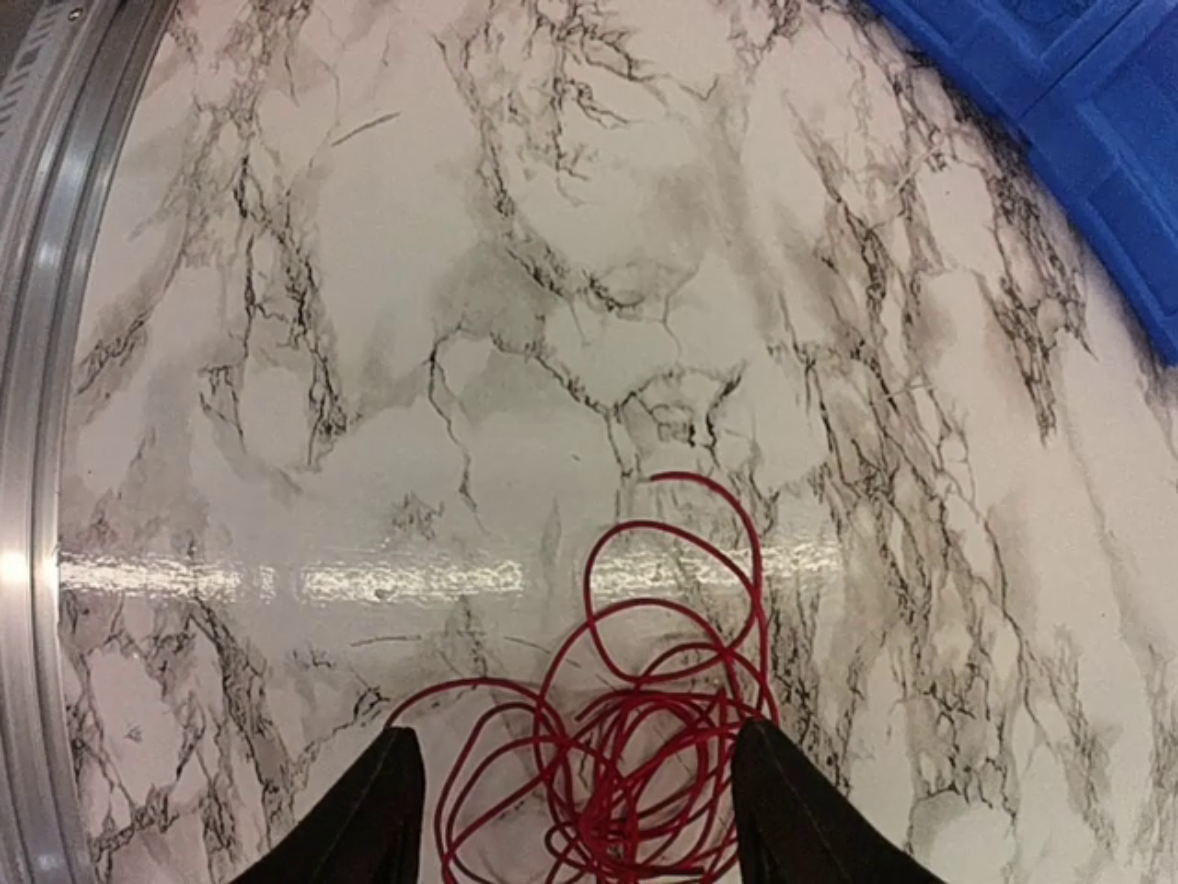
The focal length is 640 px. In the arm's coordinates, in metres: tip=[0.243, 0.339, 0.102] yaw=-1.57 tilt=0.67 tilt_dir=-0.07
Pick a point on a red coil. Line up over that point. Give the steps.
Red coil: pixel (623, 833)
Going straight down, the gripper lands at: (561, 674)
Error right in the picture ≈ 0.019 m
Error up in the picture ≈ -0.053 m
Picture right, in the arm's axes = (cos(yaw), sin(yaw)) = (cos(-1.57), sin(-1.57)) = (0.001, -1.000)
Picture up, in the arm's axes = (-sin(yaw), cos(yaw)) = (1.000, 0.001)
Move = error right × picture right + error up × picture up = 0.019 × (0.001, -1.000) + (-0.053) × (1.000, 0.001) = (-0.053, -0.019) m
Goal = tip + move = (0.243, 0.339) + (-0.053, -0.019) = (0.190, 0.320) m
Distance to move = √((-0.053)² + (-0.019)²) = 0.056 m
Lined up to begin with (within 0.02 m)? 0.056 ≥ 0.02, so no
